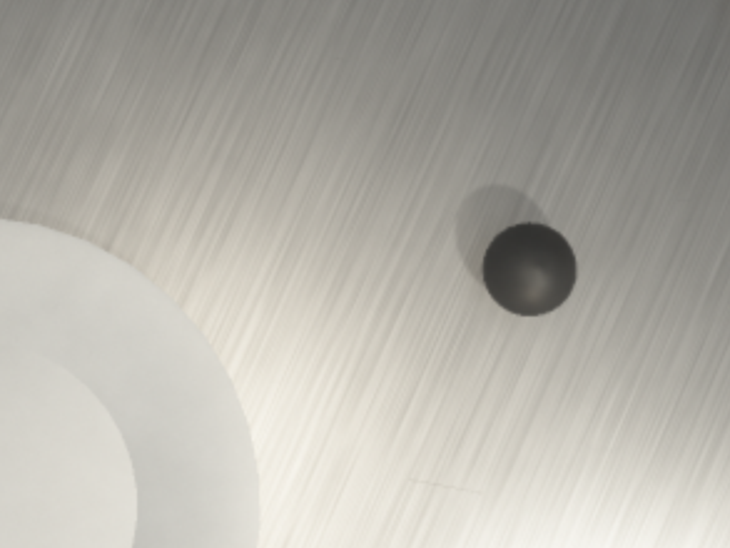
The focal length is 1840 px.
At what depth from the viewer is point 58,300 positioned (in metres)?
0.772

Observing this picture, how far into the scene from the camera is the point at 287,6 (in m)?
0.795

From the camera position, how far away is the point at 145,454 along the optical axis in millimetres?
778

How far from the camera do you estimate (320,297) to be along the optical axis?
2.601ft

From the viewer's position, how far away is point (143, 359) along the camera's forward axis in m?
0.774
